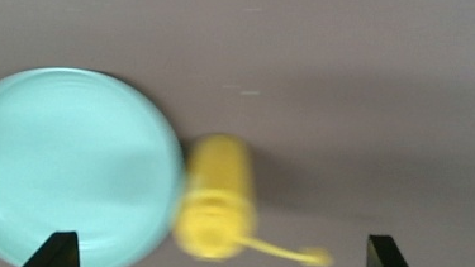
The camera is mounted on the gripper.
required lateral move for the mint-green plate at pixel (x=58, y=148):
Left.
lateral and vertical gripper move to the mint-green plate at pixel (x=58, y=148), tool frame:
17.3 centimeters to the left / 4.9 centimeters down.
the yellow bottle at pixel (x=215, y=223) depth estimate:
31.6 centimeters.
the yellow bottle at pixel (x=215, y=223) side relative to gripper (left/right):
Left.
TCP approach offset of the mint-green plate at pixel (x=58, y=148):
28.8 centimeters.
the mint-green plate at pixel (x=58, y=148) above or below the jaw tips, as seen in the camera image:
Above.
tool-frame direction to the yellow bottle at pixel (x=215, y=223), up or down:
Down.
